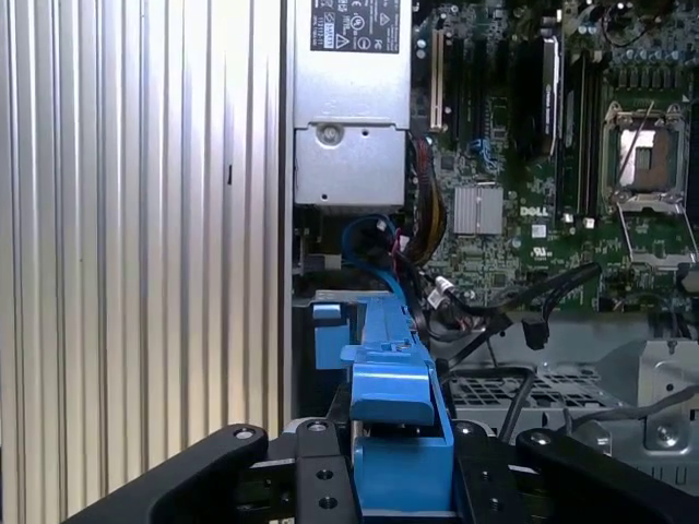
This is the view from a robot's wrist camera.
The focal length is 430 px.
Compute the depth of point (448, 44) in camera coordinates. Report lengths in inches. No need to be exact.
15 inches.
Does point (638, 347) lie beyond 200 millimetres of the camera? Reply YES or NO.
YES.
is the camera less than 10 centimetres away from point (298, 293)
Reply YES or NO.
NO.
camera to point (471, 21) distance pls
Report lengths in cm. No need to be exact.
38 centimetres.
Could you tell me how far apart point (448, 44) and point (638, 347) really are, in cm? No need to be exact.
29 centimetres.
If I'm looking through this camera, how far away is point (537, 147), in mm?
325 millimetres.
